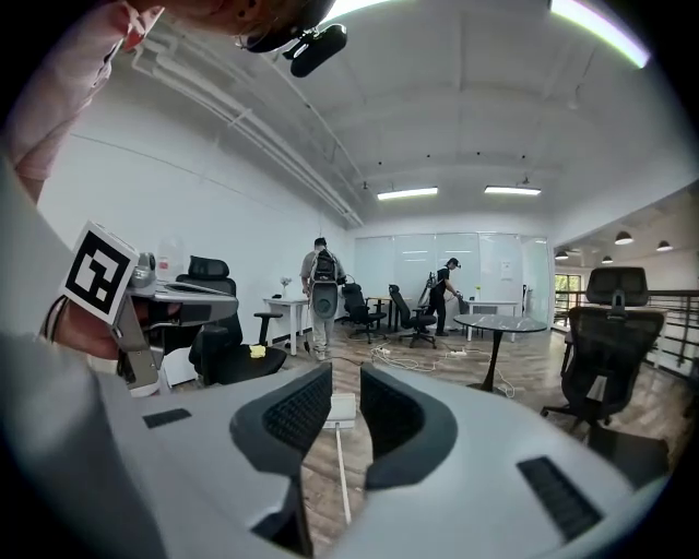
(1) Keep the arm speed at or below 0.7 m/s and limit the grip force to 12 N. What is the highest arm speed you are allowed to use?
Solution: The highest allowed arm speed is 0.7 m/s.
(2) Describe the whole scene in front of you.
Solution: It is a bright office-like room with white walls, a wood-look floor, black office chairs and several tables. Two people are standing towards the back, and part of another person is visible at the left edge. The open gripper jaws are in the foreground, with a white object and cable on the floor beyond them.
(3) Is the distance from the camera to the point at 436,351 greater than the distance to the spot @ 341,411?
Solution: Yep
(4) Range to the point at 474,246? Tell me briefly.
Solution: About 3.36 m.
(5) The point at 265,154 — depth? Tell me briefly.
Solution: The camera is 2.00 m from the point at 265,154.
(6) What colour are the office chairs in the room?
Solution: The office chairs are black.
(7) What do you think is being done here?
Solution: Picking up a white power strip or cable
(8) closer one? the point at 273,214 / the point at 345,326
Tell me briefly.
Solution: The point at 273,214 is closer.
